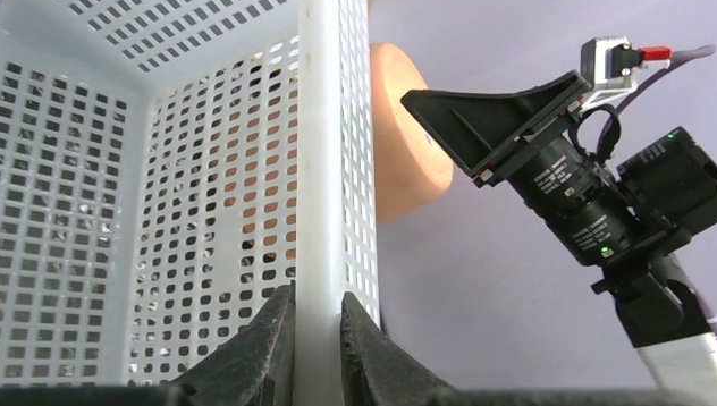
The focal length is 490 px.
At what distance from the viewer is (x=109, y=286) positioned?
0.261 meters

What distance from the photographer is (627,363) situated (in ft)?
2.474

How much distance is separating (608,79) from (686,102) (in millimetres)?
441

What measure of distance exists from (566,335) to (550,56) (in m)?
0.450

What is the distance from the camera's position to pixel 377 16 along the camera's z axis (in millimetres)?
974

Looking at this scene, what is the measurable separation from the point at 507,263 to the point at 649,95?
1.072 ft

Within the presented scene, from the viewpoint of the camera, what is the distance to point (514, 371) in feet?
2.725

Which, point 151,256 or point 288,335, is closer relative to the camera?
point 288,335

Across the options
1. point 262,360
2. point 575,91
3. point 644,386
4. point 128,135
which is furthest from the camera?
point 644,386

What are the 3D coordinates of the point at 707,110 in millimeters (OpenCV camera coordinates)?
(490, -129, 728)

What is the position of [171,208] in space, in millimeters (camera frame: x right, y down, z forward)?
(-108, 3, 276)

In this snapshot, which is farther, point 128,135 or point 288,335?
point 128,135

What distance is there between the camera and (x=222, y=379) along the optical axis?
2.89 inches

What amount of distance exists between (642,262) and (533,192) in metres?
0.099

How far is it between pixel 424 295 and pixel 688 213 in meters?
0.566

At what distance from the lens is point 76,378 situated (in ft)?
0.775

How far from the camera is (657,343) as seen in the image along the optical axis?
16.27 inches

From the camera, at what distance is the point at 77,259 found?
25.5 cm

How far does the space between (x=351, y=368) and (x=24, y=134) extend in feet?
0.805

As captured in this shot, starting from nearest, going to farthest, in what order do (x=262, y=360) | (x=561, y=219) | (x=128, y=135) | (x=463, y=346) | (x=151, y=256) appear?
(x=262, y=360)
(x=151, y=256)
(x=128, y=135)
(x=561, y=219)
(x=463, y=346)

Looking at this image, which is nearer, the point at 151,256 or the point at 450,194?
the point at 151,256

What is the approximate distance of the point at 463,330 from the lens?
870mm

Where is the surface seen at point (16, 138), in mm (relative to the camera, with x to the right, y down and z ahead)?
(-174, -33, 237)
